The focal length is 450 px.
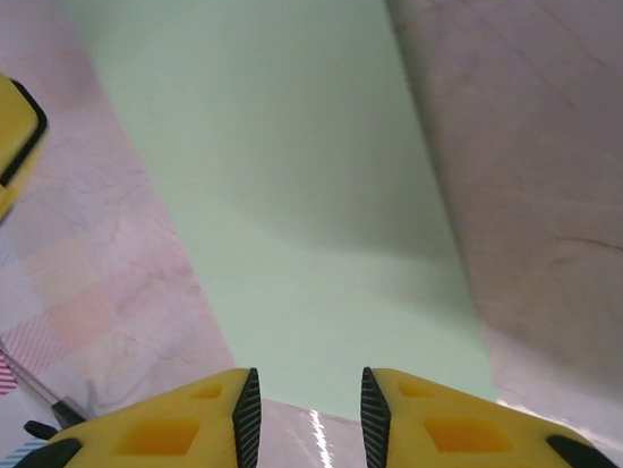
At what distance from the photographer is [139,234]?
0.606ft

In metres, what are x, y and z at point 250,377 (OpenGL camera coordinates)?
(-0.012, -0.027, -0.085)

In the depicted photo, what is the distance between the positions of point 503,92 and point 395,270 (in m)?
0.047

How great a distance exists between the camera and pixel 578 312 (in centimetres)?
8.5

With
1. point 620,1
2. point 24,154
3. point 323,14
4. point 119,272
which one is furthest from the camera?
point 119,272

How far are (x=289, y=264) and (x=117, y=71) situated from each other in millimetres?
86

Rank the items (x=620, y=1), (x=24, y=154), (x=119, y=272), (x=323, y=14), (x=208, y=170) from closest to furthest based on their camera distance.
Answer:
1. (x=620, y=1)
2. (x=323, y=14)
3. (x=24, y=154)
4. (x=208, y=170)
5. (x=119, y=272)

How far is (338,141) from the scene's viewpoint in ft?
0.333

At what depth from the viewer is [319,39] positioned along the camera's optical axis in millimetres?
93

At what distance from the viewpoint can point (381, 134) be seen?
0.094 metres

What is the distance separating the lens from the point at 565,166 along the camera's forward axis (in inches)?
2.94

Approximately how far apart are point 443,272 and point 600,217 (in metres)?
0.033

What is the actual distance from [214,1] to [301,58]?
0.095ft

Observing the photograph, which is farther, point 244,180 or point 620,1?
point 244,180

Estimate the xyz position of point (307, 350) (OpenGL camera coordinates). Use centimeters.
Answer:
(-0.1, -3.8, -14.5)

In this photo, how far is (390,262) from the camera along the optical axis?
107 millimetres

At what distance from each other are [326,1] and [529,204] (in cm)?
5.6

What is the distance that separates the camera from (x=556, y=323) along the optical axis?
0.088m

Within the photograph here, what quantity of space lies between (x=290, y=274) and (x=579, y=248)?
0.253 feet

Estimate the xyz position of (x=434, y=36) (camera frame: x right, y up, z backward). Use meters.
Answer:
(0.022, 0.035, -0.079)

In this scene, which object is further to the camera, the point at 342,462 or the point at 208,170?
the point at 342,462

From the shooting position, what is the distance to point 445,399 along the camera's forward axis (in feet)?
0.243

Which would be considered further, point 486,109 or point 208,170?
point 208,170
